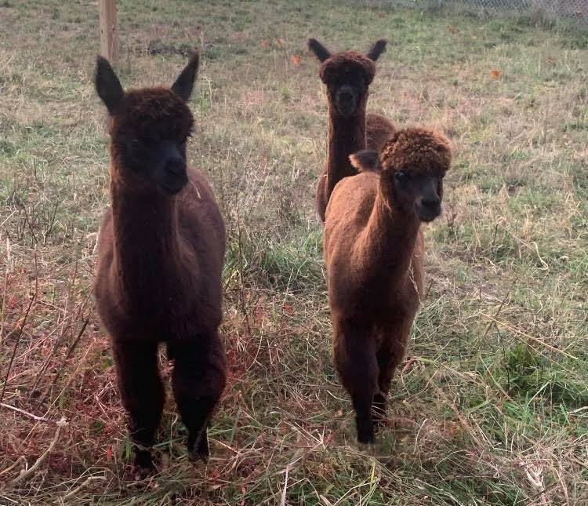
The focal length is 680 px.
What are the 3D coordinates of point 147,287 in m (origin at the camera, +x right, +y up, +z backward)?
(-0.65, -0.15, -3.04)

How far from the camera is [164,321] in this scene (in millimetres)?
3102

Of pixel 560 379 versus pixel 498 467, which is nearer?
pixel 498 467

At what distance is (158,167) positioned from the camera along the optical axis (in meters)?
2.84

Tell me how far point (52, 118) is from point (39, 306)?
4861 millimetres

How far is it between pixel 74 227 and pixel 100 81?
303cm

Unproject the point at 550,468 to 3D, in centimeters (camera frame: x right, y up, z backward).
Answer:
(125, -105, -334)

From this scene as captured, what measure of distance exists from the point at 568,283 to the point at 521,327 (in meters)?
1.04

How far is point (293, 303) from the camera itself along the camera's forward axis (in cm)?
511

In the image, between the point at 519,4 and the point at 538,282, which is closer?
the point at 538,282

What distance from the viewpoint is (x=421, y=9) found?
17.0 m

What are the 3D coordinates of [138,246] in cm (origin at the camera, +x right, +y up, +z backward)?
(-68, 3, -300)

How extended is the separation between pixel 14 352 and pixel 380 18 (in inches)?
577

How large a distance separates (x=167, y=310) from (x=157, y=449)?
3.10 ft

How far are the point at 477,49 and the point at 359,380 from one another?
11.7 metres

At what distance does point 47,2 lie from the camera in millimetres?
14984

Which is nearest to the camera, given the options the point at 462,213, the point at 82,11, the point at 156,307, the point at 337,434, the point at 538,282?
the point at 156,307

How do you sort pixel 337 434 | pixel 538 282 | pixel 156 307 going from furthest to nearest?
1. pixel 538 282
2. pixel 337 434
3. pixel 156 307

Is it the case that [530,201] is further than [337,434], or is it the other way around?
[530,201]

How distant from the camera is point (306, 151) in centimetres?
823

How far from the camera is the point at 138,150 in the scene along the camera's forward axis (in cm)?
287

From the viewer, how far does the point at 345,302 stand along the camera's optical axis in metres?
3.61

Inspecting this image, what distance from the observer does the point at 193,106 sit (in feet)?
31.1
